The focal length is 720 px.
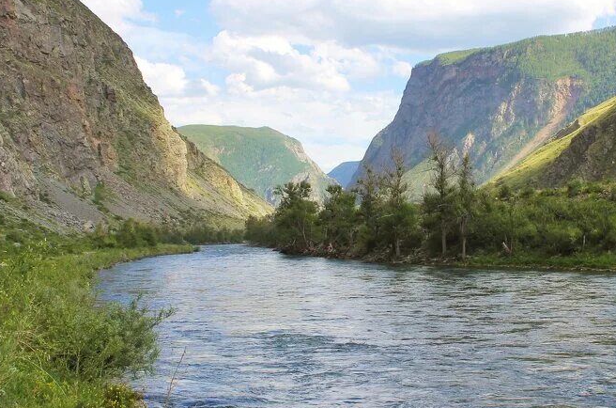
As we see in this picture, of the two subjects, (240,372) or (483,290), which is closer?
(240,372)

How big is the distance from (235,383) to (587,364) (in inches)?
437

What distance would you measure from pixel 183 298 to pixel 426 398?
1153 inches

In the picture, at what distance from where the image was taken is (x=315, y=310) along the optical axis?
3961cm

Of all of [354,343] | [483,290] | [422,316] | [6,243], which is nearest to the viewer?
[354,343]

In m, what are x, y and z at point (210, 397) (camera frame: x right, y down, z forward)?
(-2.61, 5.29, 20.10)

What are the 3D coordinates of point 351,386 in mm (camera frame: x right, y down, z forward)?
(1315, 5375, 21116)

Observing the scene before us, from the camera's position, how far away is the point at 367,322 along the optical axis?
34.1 metres

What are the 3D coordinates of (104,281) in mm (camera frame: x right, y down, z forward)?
(-15342, 5921, 56964)

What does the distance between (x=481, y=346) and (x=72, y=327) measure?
1468cm

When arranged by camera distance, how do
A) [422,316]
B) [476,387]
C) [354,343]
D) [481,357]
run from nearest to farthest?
[476,387]
[481,357]
[354,343]
[422,316]

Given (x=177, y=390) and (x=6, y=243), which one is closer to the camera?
(x=177, y=390)

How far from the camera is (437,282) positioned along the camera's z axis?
54.6 m

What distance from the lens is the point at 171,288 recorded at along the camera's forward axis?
53559mm

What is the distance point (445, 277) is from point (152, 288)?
23218mm

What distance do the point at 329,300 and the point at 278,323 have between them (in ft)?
34.1

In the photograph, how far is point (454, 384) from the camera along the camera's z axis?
2057 centimetres

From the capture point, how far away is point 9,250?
48.5 m

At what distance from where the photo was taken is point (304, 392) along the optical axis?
2052 centimetres

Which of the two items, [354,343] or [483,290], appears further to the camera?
[483,290]

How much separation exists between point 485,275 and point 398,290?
13.0 meters

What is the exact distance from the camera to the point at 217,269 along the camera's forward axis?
76.5 m

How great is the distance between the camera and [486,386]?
2001cm
